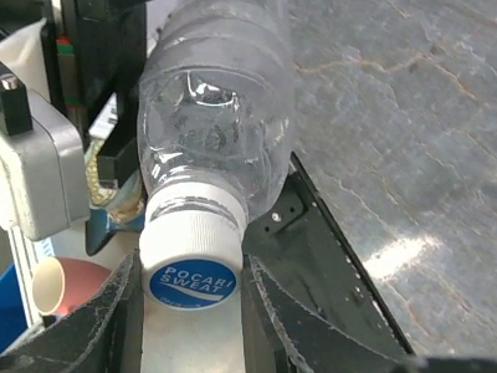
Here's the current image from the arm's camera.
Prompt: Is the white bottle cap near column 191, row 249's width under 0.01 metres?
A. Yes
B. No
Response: B

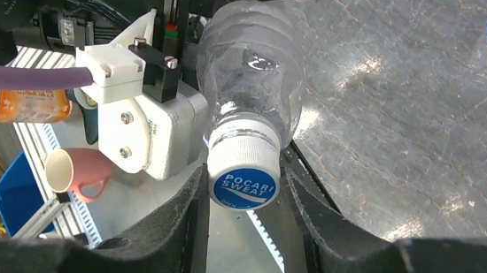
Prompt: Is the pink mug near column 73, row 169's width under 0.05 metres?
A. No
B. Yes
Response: A

